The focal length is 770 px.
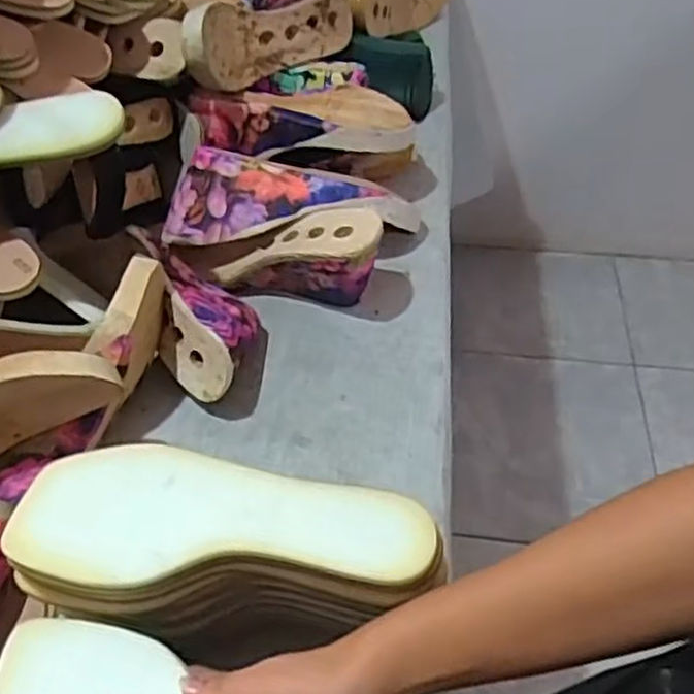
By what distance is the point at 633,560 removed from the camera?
387 millimetres

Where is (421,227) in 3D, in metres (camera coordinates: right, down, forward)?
(0.074, -0.121, 0.775)

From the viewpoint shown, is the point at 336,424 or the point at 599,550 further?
the point at 336,424

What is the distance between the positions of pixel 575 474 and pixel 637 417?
0.187 metres

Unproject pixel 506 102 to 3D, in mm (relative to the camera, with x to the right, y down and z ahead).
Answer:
(323, -497, 1556)

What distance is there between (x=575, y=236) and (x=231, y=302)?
134.7 cm

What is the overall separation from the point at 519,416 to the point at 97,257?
105.6 cm

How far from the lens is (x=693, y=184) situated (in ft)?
6.046

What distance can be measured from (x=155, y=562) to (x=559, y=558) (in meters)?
0.208

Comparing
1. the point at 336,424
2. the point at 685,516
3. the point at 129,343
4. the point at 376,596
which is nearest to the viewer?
the point at 685,516

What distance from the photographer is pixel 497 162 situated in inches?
64.31

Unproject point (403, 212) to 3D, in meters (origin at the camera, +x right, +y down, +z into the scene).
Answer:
(0.053, -0.126, 0.719)

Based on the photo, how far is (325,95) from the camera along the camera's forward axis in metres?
0.740

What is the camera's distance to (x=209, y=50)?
2.223 feet

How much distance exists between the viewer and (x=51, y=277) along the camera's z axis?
0.659 meters

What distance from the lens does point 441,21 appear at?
1.023 m

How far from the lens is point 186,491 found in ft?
1.469

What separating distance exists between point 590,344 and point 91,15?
1.285 metres

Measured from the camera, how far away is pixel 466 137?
156.0 cm

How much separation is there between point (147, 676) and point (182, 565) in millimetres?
60

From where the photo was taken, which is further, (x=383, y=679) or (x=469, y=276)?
(x=469, y=276)

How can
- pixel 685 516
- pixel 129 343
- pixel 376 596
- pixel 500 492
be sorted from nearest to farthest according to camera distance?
pixel 685 516, pixel 376 596, pixel 129 343, pixel 500 492

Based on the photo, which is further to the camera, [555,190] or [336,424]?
[555,190]
